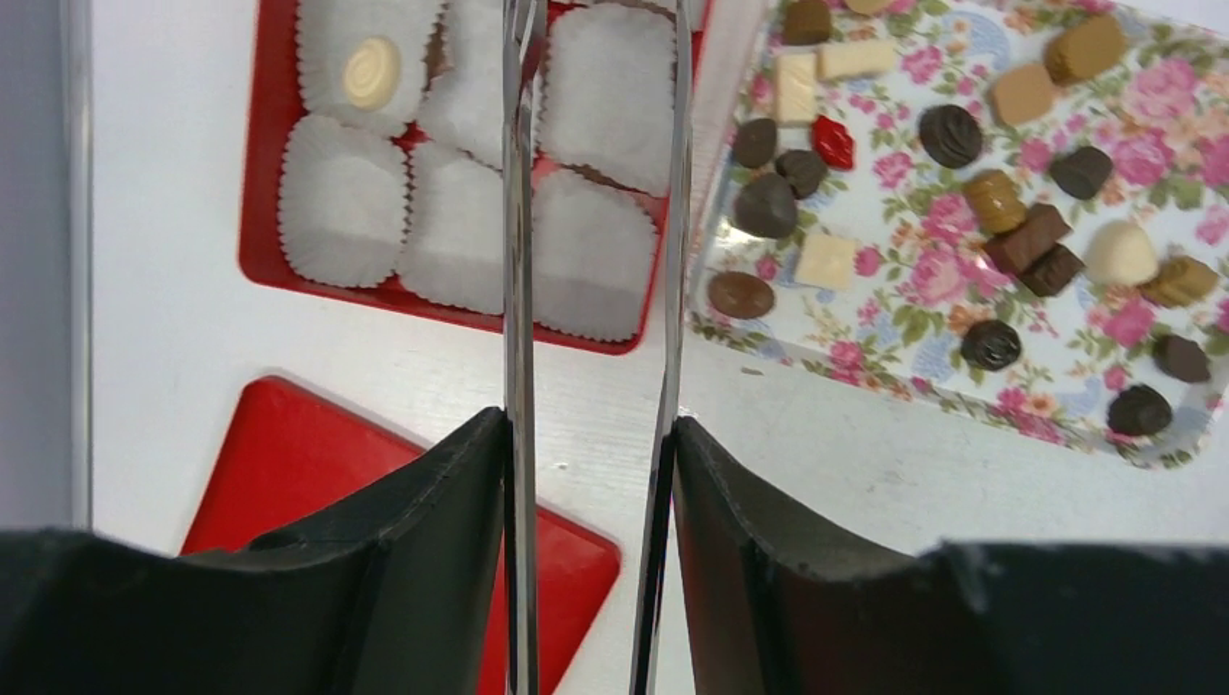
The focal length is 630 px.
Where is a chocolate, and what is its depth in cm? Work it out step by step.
Location: (765, 209)
Opposite edges: (765, 174), (765, 238)
Size in pixels = 238 − 174 = 64 px
Physical size ≈ 3.2 cm
Depth = focal length × physical size / size in pixels = 630 × 3.2 / 64 = 31.5 cm
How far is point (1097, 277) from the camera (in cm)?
32.8
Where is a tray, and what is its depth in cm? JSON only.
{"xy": [873, 336], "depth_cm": 34.7}
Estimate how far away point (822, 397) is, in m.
0.359
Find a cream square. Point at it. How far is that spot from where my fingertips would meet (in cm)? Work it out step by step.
Where the fingertips would meet: pixel (589, 426), depth ≈ 14.9 cm
Cream square: pixel (825, 264), depth ≈ 32.5 cm
Forward = object depth − fingertip depth = 32.5 − 14.9 = 17.6 cm
Right of the fingertips ≈ 11.6 cm
Down from the fingertips ≈ -6.4 cm
Straight-line distance = √(forward² + right² + down²) = √(17.6² + 11.6² + (-6.4)²) = 22.0 cm
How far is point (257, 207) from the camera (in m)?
0.306
